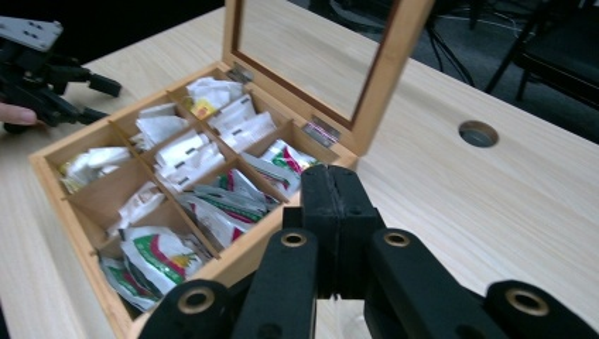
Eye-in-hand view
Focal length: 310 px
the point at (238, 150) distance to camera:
0.321 m
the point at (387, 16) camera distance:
0.239 m
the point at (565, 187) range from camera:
0.342 m
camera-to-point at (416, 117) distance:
0.418 m
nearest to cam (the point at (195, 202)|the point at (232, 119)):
The point at (195, 202)
